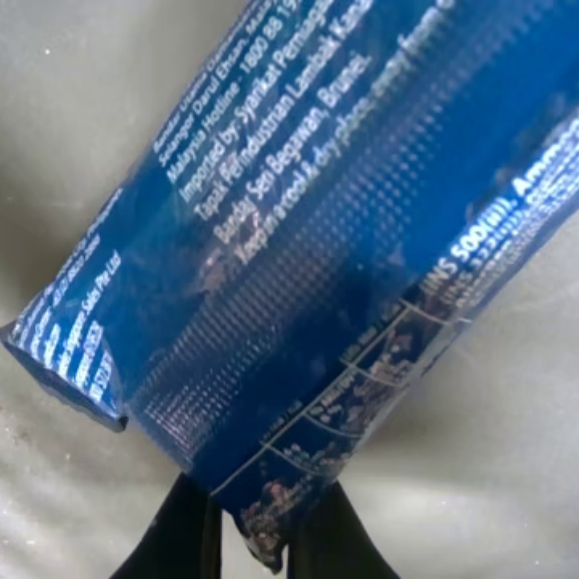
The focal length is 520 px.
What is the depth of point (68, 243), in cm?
9.2
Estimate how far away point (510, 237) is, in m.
0.063
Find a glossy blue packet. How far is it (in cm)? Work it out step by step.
Position in the image: (393, 135)
Endpoints: (225, 41), (502, 283)
Apparent size = sqrt((502 - 225)^2 + (283 - 41)^2) = 368 px
Actual size ≈ 4.9 cm
Distance = focal length * actual size / apparent size = 520 * 4.9 / 368 = 6.9 cm
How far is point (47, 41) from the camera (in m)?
0.078
